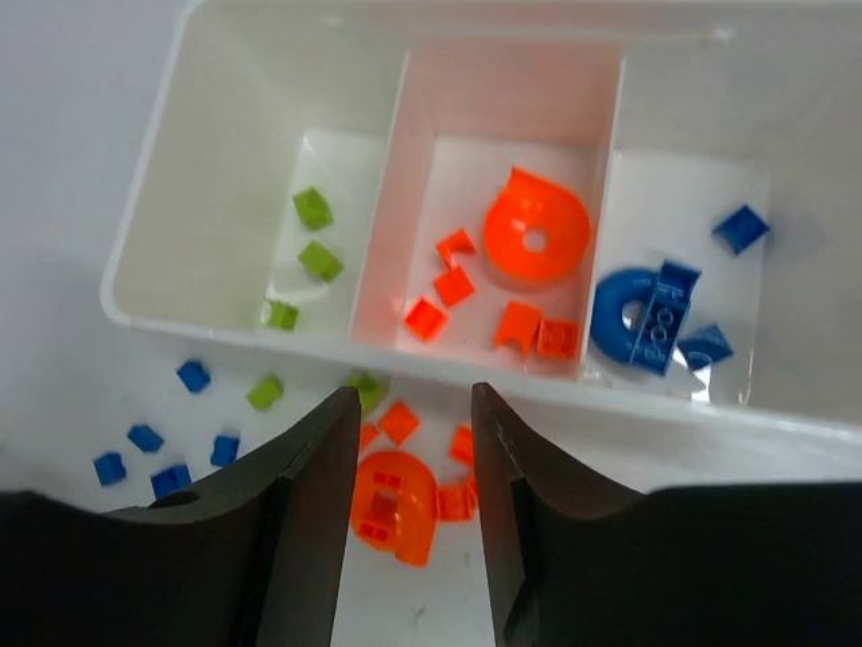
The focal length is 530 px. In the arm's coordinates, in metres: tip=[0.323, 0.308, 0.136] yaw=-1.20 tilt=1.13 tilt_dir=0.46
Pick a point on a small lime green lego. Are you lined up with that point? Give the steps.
Small lime green lego: at (315, 256)
Going straight down, the gripper lands at: (468, 423)
Error right in the picture ≈ -0.072 m
Error up in the picture ≈ 0.083 m
Picture right, in the arm's axes = (cos(yaw), sin(yaw)) = (cos(-1.20), sin(-1.20)) = (0.362, -0.932)
Picture up, in the arm's axes = (-sin(yaw), cos(yaw)) = (0.932, 0.362)
Move = error right × picture right + error up × picture up = -0.072 × (0.362, -0.932) + 0.083 × (0.932, 0.362) = (0.051, 0.097) m
New position = tip + move = (0.323, 0.308) + (0.051, 0.097) = (0.374, 0.405) m
Distance to move = √(0.051² + 0.097²) = 0.110 m
Lined up (within 0.02 m)? 0.110 ≥ 0.02, so no
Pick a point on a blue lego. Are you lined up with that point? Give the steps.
Blue lego: at (741, 229)
Going straight down, the gripper lands at: (468, 423)
Error right in the picture ≈ 0.127 m
Error up in the picture ≈ 0.081 m
Picture right, in the arm's axes = (cos(yaw), sin(yaw)) = (cos(-1.20), sin(-1.20)) = (0.362, -0.932)
Picture up, in the arm's axes = (-sin(yaw), cos(yaw)) = (0.932, 0.362)
Move = error right × picture right + error up × picture up = 0.127 × (0.362, -0.932) + 0.081 × (0.932, 0.362) = (0.121, -0.089) m
New position = tip + move = (0.323, 0.308) + (0.121, -0.089) = (0.444, 0.219) m
Distance to move = √(0.121² + (-0.089)²) = 0.150 m
Lined up (within 0.02 m)? 0.150 ≥ 0.02, so no
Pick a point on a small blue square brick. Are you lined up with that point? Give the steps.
Small blue square brick: at (193, 374)
Going straight down, the gripper lands at: (468, 423)
Error right in the picture ≈ -0.145 m
Error up in the picture ≈ 0.030 m
Picture right, in the arm's axes = (cos(yaw), sin(yaw)) = (cos(-1.20), sin(-1.20)) = (0.362, -0.932)
Picture up, in the arm's axes = (-sin(yaw), cos(yaw)) = (0.932, 0.362)
Move = error right × picture right + error up × picture up = -0.145 × (0.362, -0.932) + 0.030 × (0.932, 0.362) = (-0.025, 0.146) m
New position = tip + move = (0.323, 0.308) + (-0.025, 0.146) = (0.298, 0.454) m
Distance to move = √((-0.025)² + 0.146²) = 0.148 m
Lined up (within 0.02 m)? 0.148 ≥ 0.02, so no
